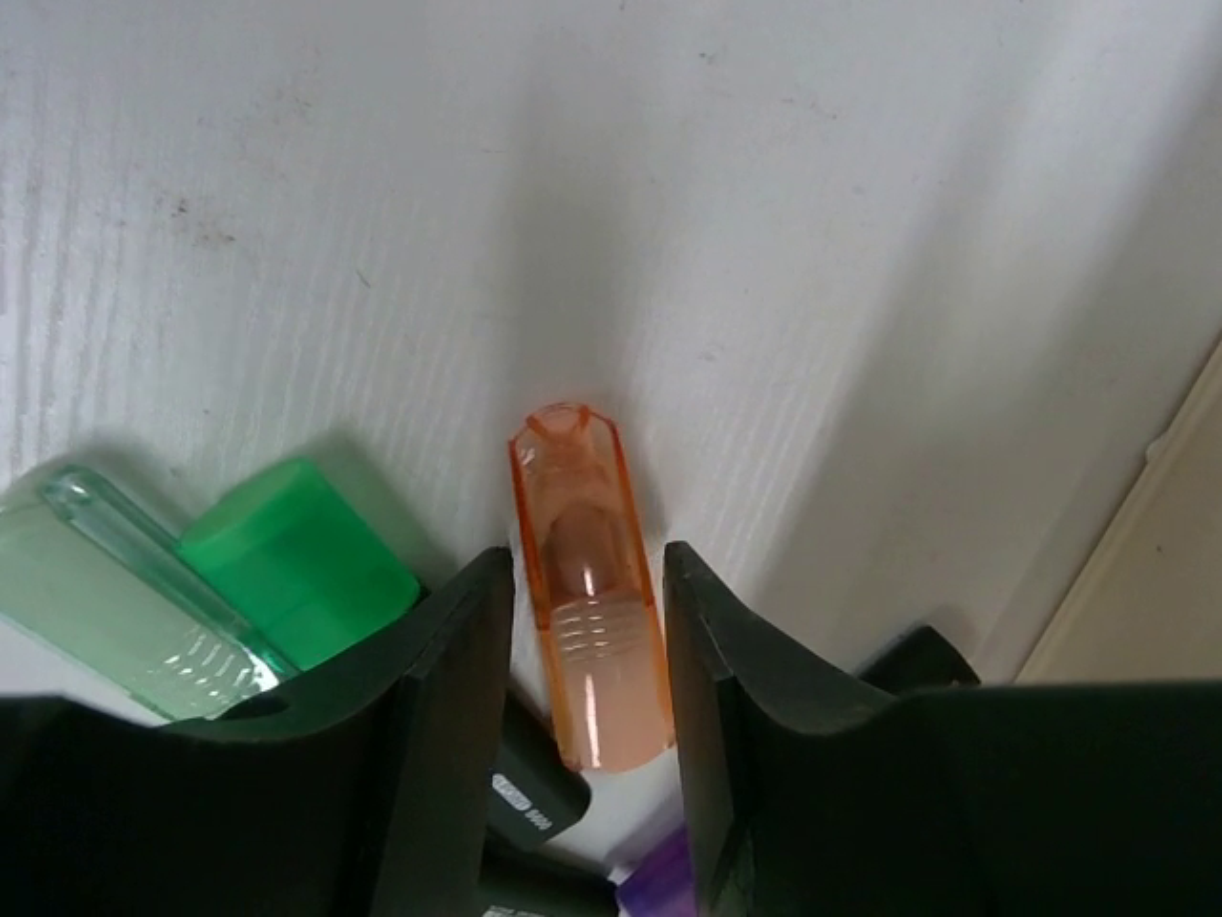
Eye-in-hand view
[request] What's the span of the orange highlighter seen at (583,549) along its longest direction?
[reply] Approximately 0.073 metres.
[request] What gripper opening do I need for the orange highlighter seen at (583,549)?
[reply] Around 0.022 metres across.
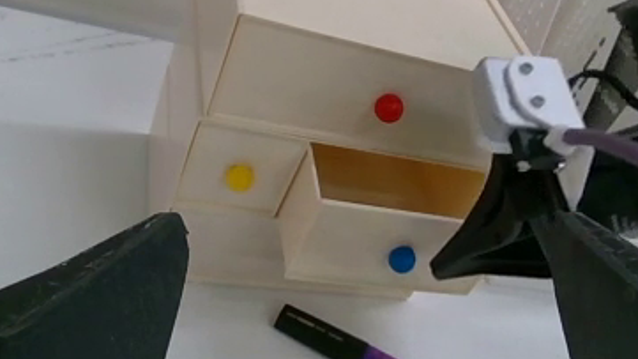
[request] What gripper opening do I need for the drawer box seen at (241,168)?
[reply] Around 0.071 metres across.
